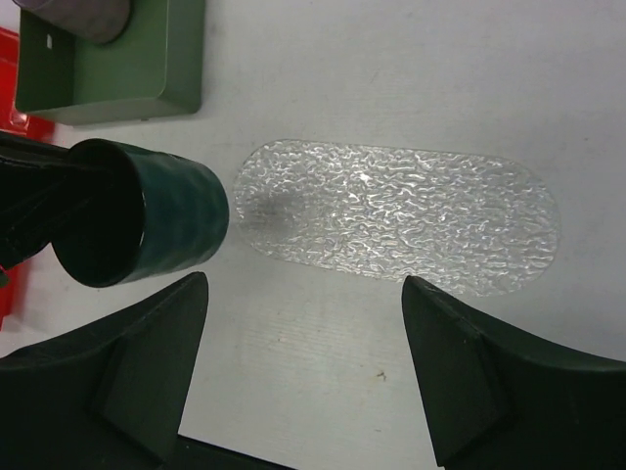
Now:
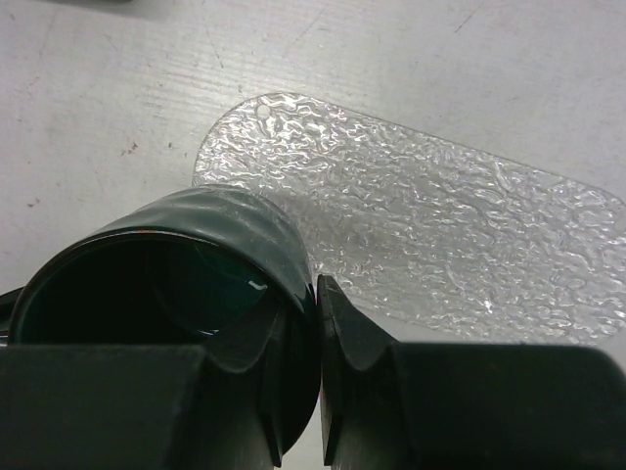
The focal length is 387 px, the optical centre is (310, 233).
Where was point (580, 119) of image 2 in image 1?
[466, 114]
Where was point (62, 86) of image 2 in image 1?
hidden
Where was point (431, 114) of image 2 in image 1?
[366, 133]
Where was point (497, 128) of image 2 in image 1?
[410, 132]
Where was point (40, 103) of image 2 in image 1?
hidden
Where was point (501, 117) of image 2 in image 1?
[411, 125]
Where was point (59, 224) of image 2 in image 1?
hidden
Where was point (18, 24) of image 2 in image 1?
[145, 137]
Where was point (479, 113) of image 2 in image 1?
[396, 125]
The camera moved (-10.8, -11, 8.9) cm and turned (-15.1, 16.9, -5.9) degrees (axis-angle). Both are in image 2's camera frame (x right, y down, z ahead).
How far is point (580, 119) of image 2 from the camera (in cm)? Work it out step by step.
Match in image 1: (466, 114)
Lens distortion: small
With the camera's turn undone = (466, 114) rotated by (15.1, -16.9, 5.9) degrees = (371, 17)
Shift in x = 371 - 580 = -209 px
Pixels from centre = 371 - 310 = 61 px
Depth = (focal length * move right - pixels from centre * move ahead) / shift = (387 * (-10.8) - 61 * 8.9) / (-209) = (-4179.6 - 542.9) / (-209) = -4722.5 / (-209) = 22.6 cm
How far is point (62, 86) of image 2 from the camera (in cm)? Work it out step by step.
Match in image 1: hidden, so can't triangulate
Estimated depth ~ 23.8 cm
